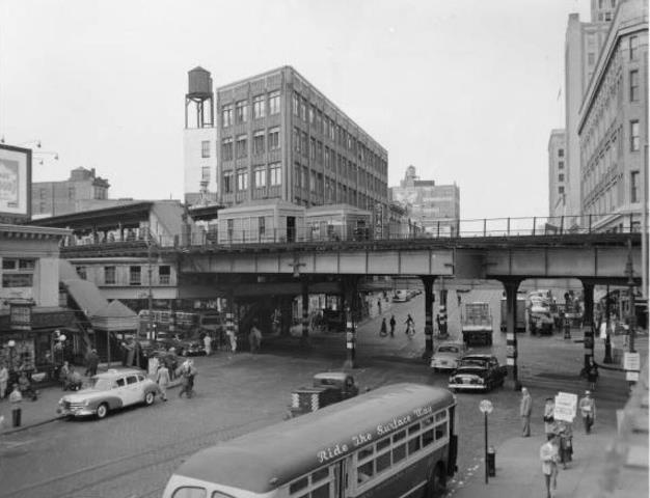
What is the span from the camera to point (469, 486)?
1736 cm

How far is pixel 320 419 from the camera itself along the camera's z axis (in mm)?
13672

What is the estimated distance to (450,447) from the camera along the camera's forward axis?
1764cm

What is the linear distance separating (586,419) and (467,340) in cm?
3068

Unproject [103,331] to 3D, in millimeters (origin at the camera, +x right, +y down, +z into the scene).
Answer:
(-14678, 5466, 42375)

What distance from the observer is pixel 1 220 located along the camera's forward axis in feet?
142

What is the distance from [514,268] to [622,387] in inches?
346

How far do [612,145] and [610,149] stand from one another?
1418 mm

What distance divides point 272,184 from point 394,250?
3854 cm

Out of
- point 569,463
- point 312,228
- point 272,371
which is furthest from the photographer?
point 312,228

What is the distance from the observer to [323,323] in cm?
6712

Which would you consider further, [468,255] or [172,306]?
[172,306]

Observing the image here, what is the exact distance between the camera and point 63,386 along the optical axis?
33469 millimetres

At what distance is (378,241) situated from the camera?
125 feet

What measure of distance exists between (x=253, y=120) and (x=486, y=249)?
158 ft

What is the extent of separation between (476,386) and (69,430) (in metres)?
18.3

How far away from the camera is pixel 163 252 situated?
51.2 m

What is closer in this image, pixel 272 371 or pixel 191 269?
pixel 272 371

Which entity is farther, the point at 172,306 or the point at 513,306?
the point at 172,306

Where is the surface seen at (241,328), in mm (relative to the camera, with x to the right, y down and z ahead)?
(-8101, 7699, 62031)

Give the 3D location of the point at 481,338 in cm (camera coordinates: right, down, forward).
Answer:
(1308, 752, 5356)

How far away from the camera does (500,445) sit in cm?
2164

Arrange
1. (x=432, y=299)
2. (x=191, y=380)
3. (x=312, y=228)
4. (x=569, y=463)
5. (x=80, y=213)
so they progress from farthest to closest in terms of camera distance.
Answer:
(x=80, y=213) → (x=312, y=228) → (x=432, y=299) → (x=191, y=380) → (x=569, y=463)
